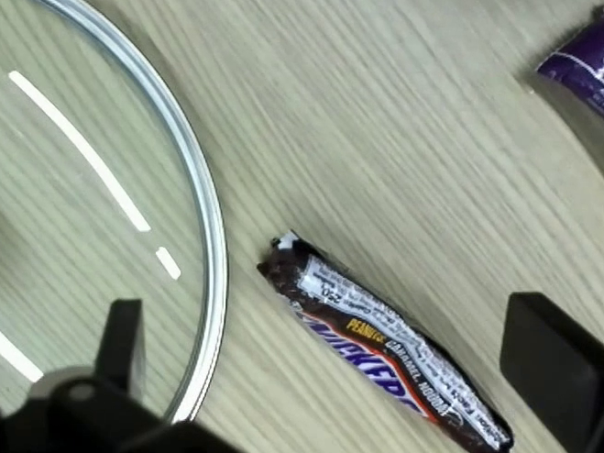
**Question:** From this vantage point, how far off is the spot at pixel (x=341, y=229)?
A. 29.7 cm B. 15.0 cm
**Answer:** A

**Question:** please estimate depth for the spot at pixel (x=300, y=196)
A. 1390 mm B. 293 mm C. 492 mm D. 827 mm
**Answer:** B

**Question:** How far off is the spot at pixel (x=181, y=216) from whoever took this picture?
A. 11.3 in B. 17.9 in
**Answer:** A

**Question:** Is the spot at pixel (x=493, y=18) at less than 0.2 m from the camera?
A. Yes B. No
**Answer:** B

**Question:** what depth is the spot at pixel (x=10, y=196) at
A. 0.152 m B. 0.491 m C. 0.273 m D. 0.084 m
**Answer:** C

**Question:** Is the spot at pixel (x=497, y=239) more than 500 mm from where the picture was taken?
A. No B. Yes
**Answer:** A

